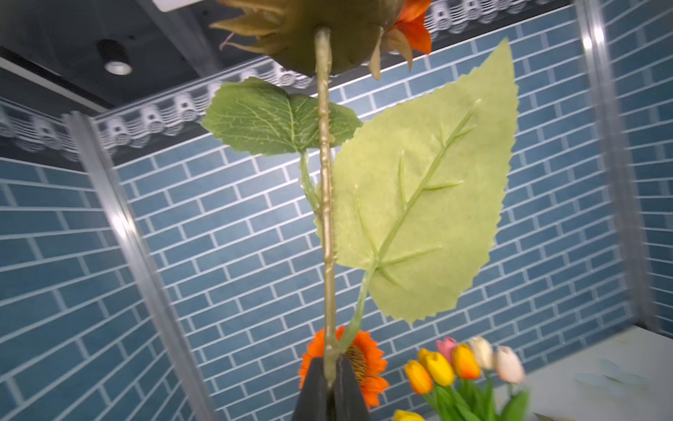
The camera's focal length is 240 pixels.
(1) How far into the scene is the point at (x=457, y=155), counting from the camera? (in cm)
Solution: 8.4 cm
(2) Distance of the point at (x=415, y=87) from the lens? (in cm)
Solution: 57.3 cm
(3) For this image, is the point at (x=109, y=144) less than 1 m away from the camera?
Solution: yes
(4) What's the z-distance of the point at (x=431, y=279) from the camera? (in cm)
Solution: 8.8 cm
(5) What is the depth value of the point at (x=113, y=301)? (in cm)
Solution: 47.1 cm
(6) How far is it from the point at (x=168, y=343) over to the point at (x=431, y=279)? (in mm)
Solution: 675 mm
